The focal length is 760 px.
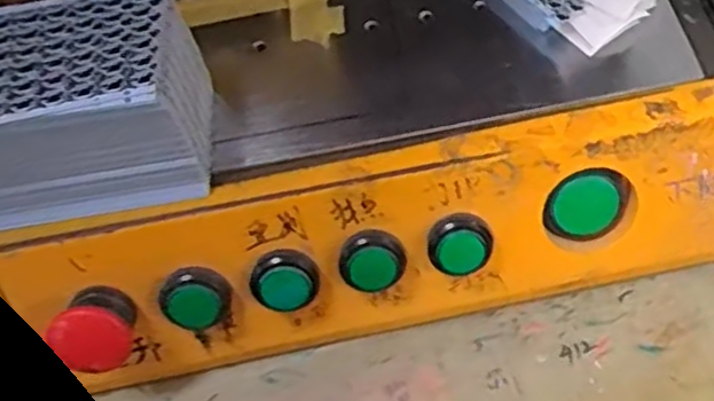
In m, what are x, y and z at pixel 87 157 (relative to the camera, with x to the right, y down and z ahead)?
(-0.113, -0.019, 0.346)

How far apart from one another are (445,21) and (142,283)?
201mm

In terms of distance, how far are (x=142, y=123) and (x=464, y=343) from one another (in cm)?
19.3

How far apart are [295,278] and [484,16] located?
0.560ft

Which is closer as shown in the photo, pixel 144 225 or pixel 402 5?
pixel 144 225

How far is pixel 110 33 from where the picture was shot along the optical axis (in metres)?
0.34

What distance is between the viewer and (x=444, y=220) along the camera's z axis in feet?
1.21

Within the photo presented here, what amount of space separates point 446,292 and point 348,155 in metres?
0.09

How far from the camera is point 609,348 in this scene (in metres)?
0.38

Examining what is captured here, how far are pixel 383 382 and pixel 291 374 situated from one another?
0.05 m

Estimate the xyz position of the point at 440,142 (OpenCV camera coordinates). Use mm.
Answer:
(41, -28, 361)

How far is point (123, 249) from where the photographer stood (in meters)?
0.37

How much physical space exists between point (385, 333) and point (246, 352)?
7.2 centimetres

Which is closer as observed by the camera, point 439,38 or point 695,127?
point 695,127

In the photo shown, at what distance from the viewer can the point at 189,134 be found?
346mm

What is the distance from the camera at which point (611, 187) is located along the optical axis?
1.223ft

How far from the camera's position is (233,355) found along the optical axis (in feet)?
1.34

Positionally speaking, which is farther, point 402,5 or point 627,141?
point 402,5

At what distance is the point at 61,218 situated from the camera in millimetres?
374

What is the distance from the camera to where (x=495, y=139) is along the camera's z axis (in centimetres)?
35.7

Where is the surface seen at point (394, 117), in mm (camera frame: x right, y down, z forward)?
(19, -41, 375)
